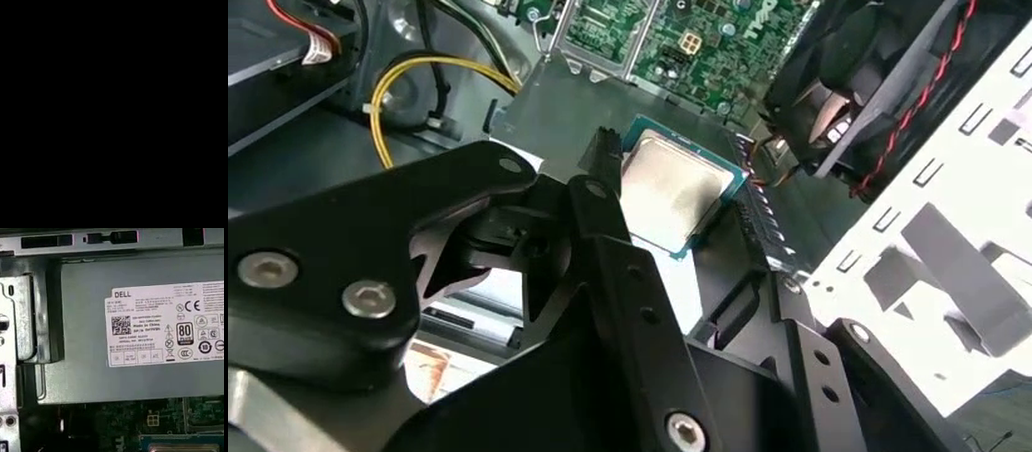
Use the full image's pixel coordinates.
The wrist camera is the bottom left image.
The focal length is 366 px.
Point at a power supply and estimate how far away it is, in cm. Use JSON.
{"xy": [164, 326], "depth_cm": 19.8}
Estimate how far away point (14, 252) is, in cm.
19.0
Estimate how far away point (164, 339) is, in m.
0.198
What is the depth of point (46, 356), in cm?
18.7
